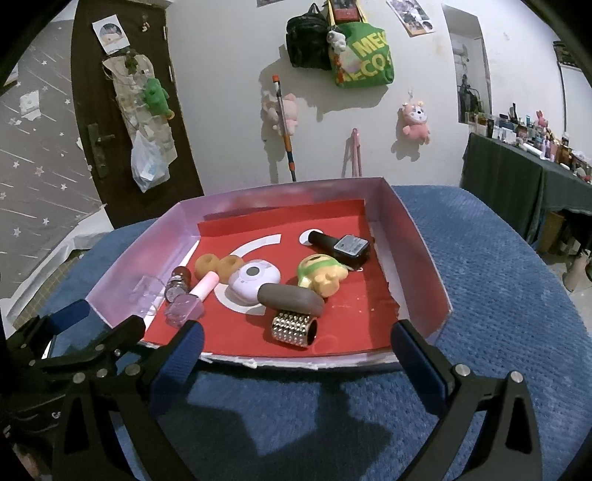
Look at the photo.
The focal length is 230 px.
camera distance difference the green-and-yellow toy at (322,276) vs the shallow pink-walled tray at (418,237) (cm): 3.3
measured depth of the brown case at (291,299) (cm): 16.6
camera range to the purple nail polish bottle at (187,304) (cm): 20.3
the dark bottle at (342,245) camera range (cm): 24.1
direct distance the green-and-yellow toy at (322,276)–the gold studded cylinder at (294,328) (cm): 5.2
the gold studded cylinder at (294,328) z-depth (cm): 16.3
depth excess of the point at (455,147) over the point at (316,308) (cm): 88.4
